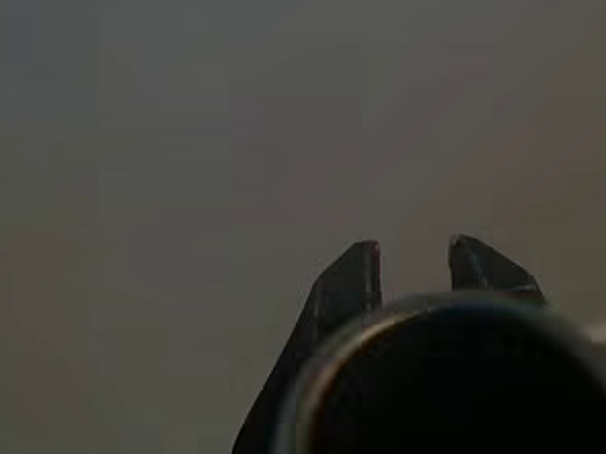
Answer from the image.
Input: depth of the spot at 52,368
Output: 0.402 m
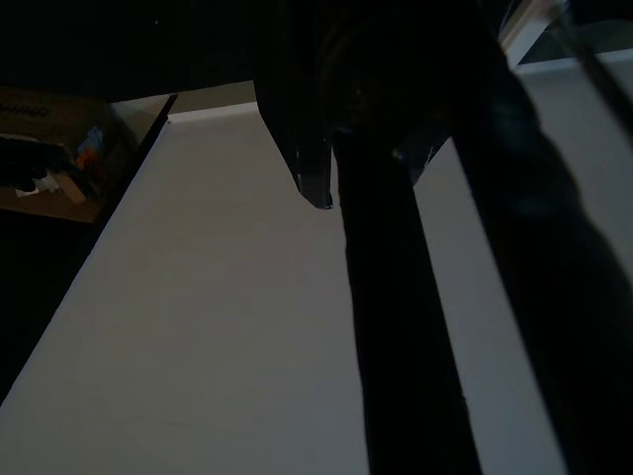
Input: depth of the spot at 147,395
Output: 0.429 m
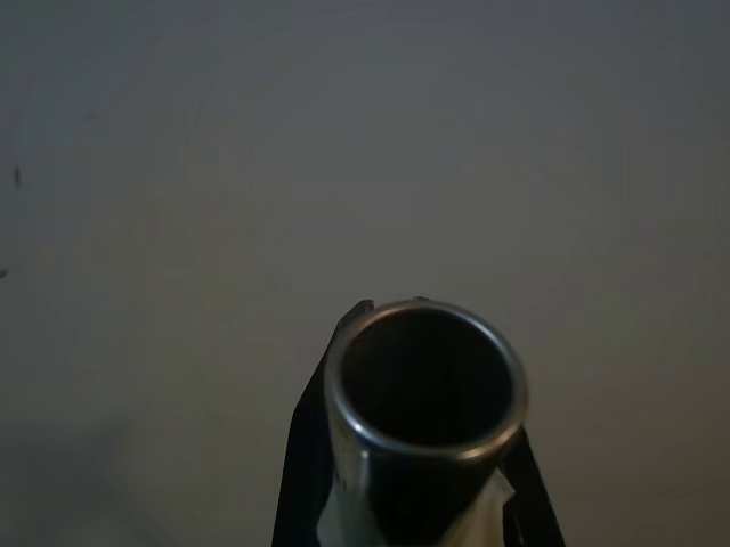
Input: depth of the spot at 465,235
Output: 0.382 m
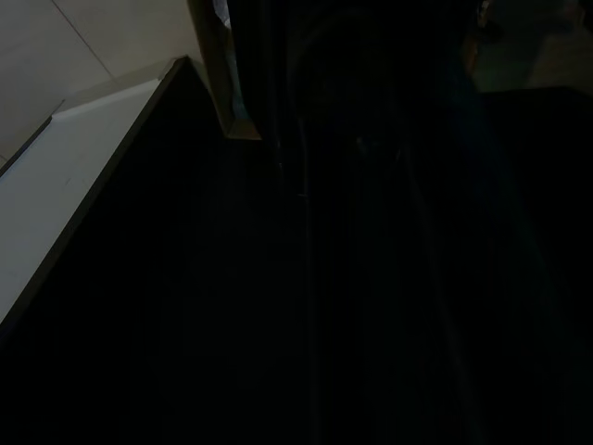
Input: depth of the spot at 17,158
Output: 0.787 m
